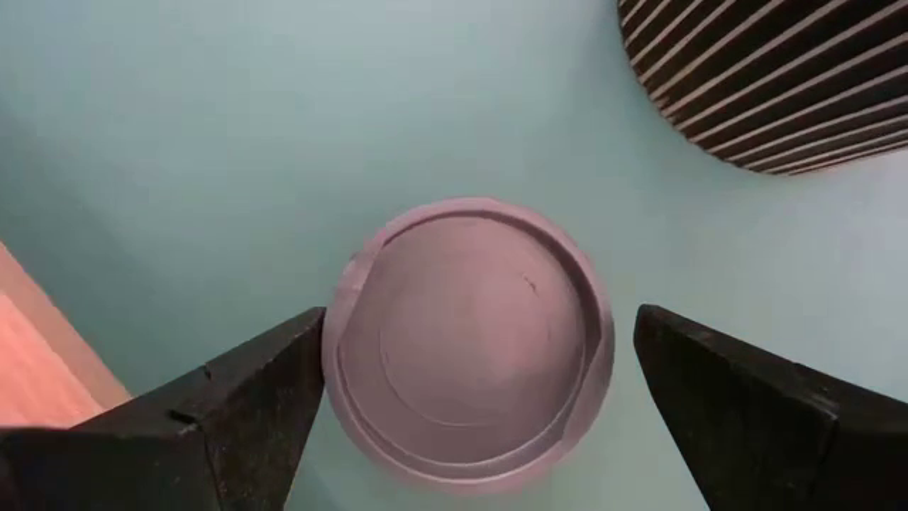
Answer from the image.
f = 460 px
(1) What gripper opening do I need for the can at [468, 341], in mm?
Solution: 65 millimetres
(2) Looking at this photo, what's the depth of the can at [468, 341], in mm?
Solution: 106 millimetres
